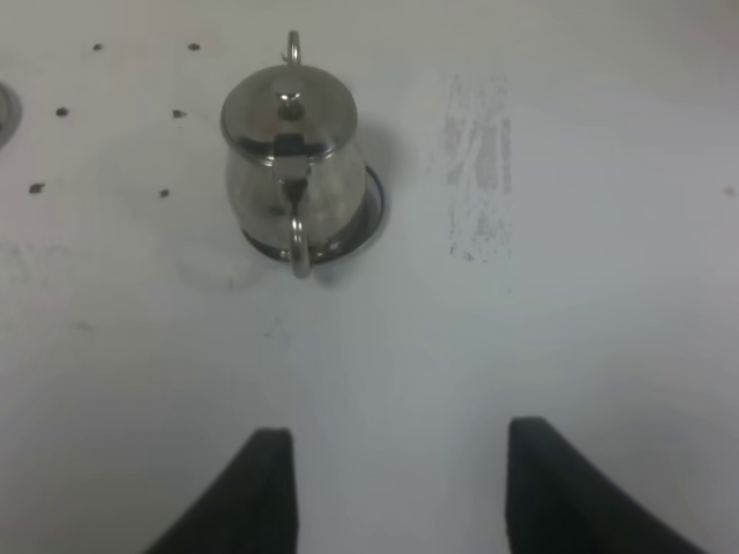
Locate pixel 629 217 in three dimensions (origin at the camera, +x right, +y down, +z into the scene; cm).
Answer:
(16.3, -3.8, 44.9)

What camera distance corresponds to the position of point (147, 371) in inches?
15.93

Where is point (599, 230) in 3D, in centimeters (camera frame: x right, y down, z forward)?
(14.3, -3.0, 44.5)

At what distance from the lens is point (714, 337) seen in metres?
0.40

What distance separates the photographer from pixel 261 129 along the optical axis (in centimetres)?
36.5

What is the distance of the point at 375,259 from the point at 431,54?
0.19m

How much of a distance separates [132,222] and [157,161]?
0.05m

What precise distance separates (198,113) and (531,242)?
256 millimetres

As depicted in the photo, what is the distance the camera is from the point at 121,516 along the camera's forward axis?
361 mm

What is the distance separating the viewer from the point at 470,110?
50.4 centimetres

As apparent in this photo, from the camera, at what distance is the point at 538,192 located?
1.517 feet

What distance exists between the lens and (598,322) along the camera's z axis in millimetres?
410

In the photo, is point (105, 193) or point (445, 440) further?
point (105, 193)

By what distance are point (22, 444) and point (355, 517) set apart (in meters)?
0.18

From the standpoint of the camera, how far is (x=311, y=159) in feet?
1.20

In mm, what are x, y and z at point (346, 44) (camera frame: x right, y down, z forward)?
(-20, -181, 548)

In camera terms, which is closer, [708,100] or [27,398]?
[27,398]

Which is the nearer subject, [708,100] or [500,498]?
[500,498]

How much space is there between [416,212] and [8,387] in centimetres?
26.3

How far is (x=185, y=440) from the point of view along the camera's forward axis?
381 millimetres
